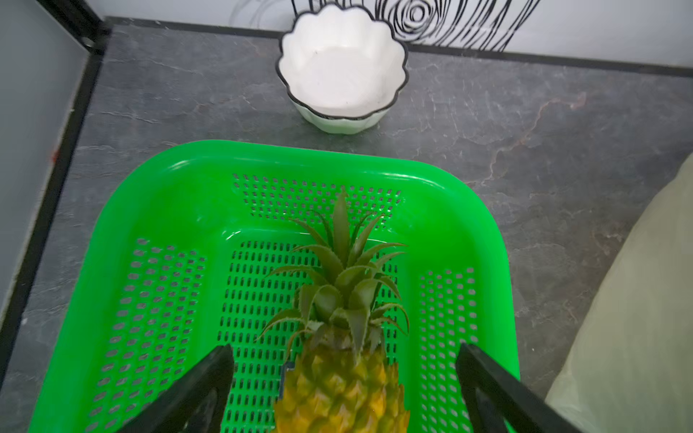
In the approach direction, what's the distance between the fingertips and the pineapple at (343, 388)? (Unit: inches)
about 0.9 inches

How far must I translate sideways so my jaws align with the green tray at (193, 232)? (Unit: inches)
5.0 inches to the left

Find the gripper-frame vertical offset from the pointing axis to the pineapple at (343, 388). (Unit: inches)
2.3 inches down

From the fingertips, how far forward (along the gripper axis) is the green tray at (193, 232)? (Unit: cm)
about 11.6 centimeters

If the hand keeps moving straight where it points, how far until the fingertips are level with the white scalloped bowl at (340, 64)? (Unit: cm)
about 28.3 centimeters

